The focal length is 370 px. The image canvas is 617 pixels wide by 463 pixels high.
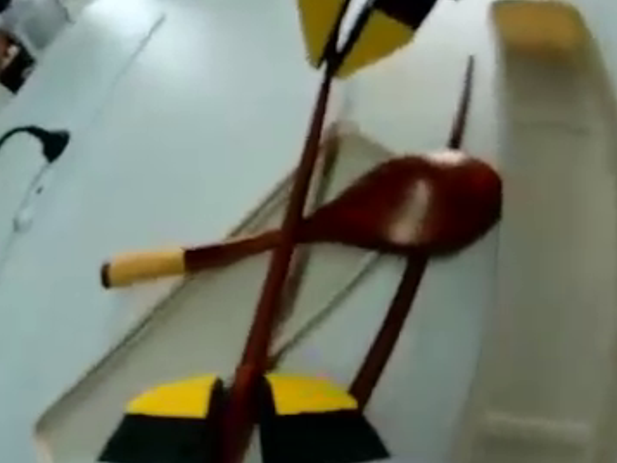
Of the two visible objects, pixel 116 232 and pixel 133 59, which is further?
pixel 133 59

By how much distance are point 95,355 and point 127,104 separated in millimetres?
216

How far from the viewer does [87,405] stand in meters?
0.144

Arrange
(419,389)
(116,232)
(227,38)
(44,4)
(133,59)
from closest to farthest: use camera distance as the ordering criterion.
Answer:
(419,389)
(116,232)
(227,38)
(133,59)
(44,4)

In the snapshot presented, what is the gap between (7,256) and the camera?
0.815 ft

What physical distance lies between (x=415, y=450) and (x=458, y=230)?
7.2cm

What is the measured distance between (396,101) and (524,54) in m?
0.077

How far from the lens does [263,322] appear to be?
122 mm

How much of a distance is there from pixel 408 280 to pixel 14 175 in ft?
1.489

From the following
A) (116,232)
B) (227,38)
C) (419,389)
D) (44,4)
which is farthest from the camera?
(44,4)

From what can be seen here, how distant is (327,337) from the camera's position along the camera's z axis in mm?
124

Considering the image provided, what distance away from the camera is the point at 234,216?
0.165 meters

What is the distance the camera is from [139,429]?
2.65 inches

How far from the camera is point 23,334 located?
7.43 inches

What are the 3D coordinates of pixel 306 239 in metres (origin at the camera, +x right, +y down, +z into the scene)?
(-0.001, 0.003, 0.136)

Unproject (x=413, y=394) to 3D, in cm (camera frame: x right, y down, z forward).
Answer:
(3.6, 5.2, 10.5)

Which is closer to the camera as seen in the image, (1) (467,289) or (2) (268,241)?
(1) (467,289)

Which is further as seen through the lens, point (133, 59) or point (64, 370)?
point (133, 59)

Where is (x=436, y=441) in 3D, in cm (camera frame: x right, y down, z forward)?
(4.3, 6.5, 9.4)

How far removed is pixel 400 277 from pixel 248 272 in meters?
0.062

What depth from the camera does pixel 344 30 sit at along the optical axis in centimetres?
20.2

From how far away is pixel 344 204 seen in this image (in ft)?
0.432

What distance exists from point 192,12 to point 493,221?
355 millimetres
